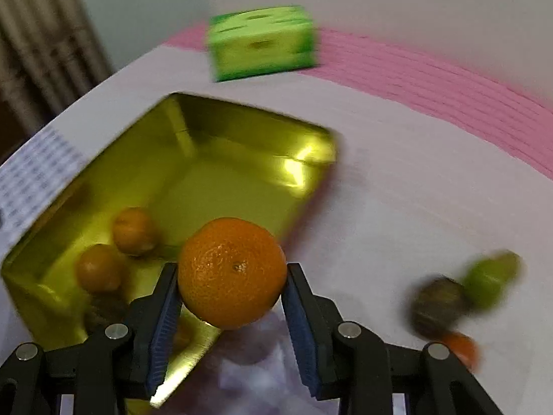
Question: Is a finger opening of 6 centimetres too small for the orange @ (231,269)? Answer in JSON.
Answer: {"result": false}

Question: Given that the orange @ (231,269) won't move, must the brown fruit @ (100,269) go left or right to reach it? Answer in JSON.
Answer: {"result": "right"}

Question: With the green fruit @ (488,278) as the goal, is the required motion of the orange @ (231,269) to the left or to the right in the image? Answer in JSON.
Answer: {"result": "right"}

Question: To get to the green fruit @ (488,278), which way along the depth axis does the brown fruit @ (100,269) move, closer to the camera or farther from it? Answer in JSON.
Answer: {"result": "closer"}

Question: Does sliding the brown fruit @ (100,269) across to the orange @ (231,269) bring it closer to the camera or take it farther from the camera? Answer in JSON.
Answer: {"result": "closer"}

